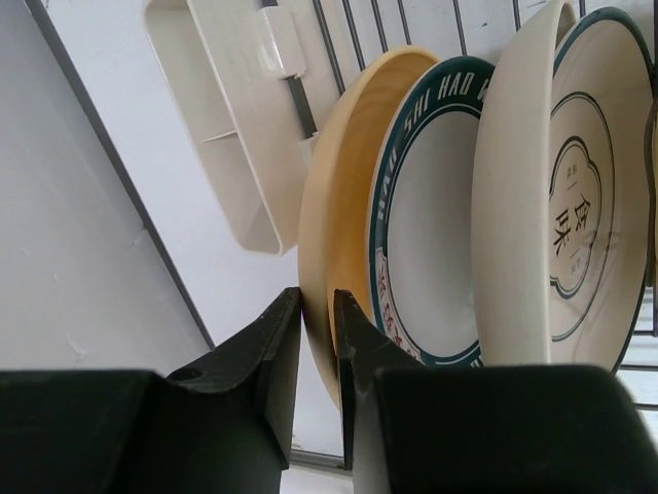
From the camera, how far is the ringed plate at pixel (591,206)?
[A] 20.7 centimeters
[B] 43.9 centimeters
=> A
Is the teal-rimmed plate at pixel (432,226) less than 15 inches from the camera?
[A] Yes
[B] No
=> A
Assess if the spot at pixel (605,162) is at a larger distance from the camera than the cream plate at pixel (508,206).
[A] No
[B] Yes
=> B
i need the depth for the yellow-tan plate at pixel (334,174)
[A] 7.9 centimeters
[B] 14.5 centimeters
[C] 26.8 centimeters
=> B
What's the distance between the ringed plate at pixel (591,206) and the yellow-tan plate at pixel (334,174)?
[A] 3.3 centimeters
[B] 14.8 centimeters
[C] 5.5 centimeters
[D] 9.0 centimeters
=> B
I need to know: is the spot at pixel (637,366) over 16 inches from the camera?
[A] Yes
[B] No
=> B
